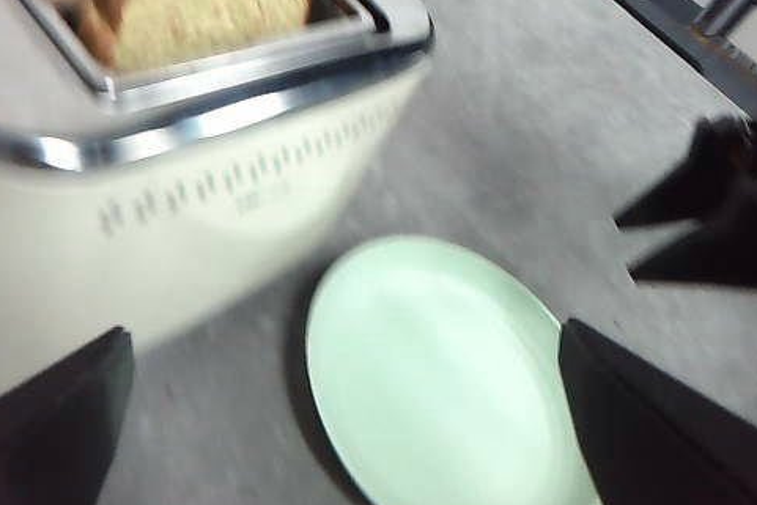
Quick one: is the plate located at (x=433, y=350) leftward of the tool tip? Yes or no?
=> no
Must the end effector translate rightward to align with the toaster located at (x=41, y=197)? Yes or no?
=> no
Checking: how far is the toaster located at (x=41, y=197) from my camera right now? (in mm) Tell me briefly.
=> Its depth is about 232 mm.
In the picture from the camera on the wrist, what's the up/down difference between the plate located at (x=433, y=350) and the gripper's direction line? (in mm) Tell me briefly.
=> Approximately 202 mm down.
